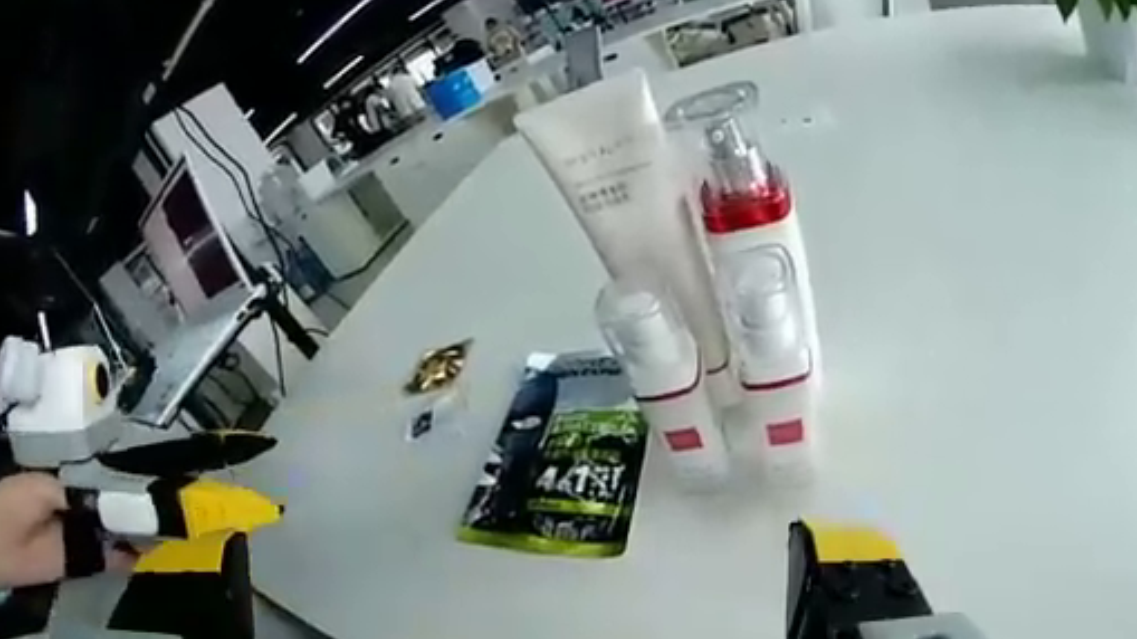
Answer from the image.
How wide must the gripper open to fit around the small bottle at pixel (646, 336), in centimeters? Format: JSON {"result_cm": 2.8}
